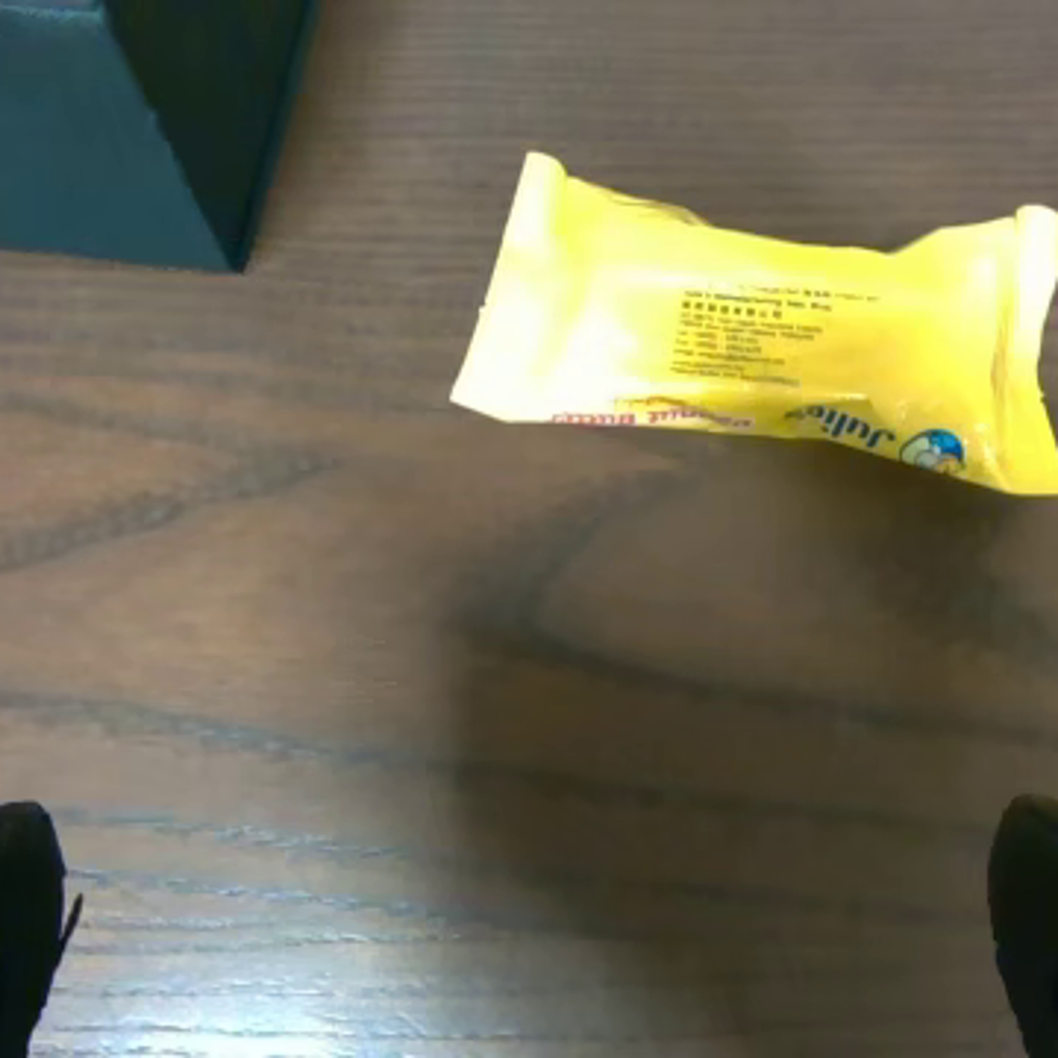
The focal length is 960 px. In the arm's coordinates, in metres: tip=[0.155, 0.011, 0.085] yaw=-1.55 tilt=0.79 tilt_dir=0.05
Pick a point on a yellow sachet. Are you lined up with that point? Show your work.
Yellow sachet: pixel (771, 327)
Where the gripper would land if lowered straight down: (524, 883)
Gap right in the image ~ 0.051 m
Gap up in the image ~ 0.108 m
Image right, in the arm's axes = (cos(yaw), sin(yaw)) = (cos(-1.55), sin(-1.55)) = (0.021, -1.000)
Image up, in the arm's axes = (-sin(yaw), cos(yaw)) = (1.000, 0.021)
Move = gap right * image right + gap up * image up = 0.051 * (0.021, -1.000) + 0.108 * (1.000, 0.021) = (0.109, -0.049) m
Goal = tip + move = (0.155, 0.011) + (0.109, -0.049) = (0.264, -0.038) m
Distance to move = sqrt(0.109**2 + (-0.049)**2) = 0.120 m
Lined up (within 0.02 m)? 0.120 >= 0.02, so no
